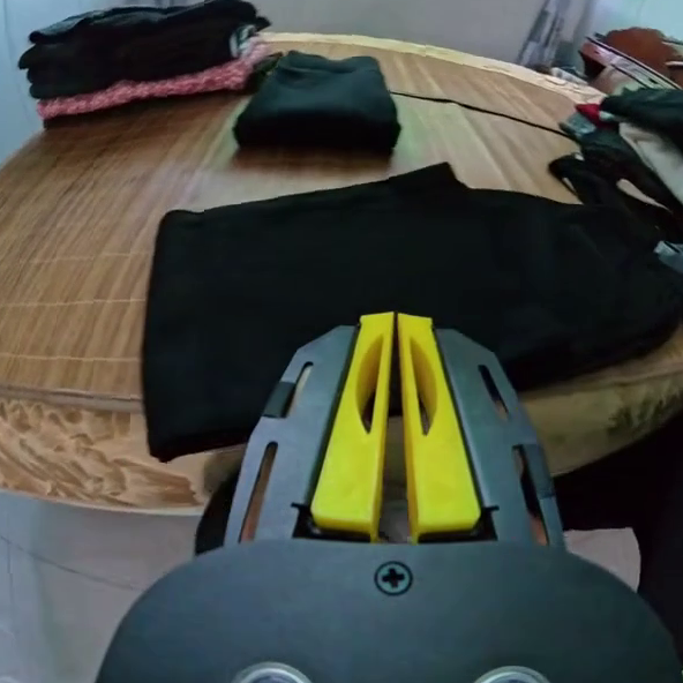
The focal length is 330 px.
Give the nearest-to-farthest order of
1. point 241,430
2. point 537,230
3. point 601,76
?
point 241,430
point 537,230
point 601,76

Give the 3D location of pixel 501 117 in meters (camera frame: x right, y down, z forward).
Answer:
(0.522, -0.770, 0.857)

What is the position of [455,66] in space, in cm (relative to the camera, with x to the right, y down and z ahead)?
(52.3, -139.3, 121.2)

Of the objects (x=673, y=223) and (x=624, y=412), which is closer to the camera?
(x=624, y=412)

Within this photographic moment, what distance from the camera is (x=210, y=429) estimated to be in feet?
0.952

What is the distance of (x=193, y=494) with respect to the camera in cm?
34.8

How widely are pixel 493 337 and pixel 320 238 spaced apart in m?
0.264

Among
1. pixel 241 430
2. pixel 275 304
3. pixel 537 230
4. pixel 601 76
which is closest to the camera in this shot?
pixel 241 430

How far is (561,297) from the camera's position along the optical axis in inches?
15.93

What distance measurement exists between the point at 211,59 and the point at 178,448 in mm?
973

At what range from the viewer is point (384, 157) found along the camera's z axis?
620mm

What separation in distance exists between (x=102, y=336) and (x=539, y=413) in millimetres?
568

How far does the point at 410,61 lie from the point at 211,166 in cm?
124.7

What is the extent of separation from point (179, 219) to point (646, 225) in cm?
104.2

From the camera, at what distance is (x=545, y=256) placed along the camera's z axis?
17.82 inches

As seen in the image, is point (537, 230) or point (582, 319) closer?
point (582, 319)

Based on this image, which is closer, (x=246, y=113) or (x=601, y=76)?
(x=246, y=113)

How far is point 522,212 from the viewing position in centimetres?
51.3

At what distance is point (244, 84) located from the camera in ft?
2.489

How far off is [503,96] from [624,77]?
152.8cm

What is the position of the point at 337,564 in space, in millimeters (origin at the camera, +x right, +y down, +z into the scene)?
(-2, 40, 52)

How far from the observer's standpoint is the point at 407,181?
0.505 m

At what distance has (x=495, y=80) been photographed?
1.179 metres
